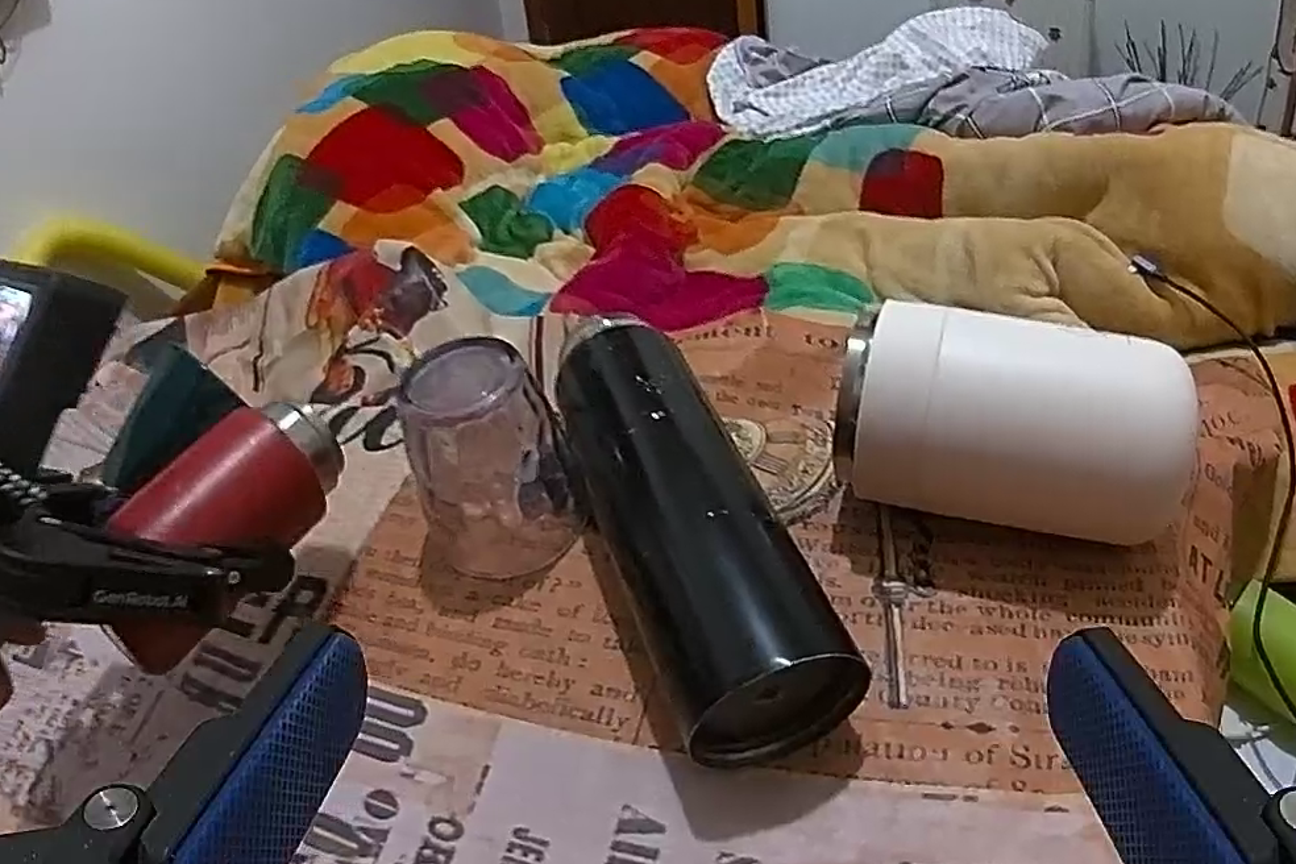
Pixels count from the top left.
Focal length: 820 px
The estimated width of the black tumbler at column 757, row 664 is 5.8 cm.
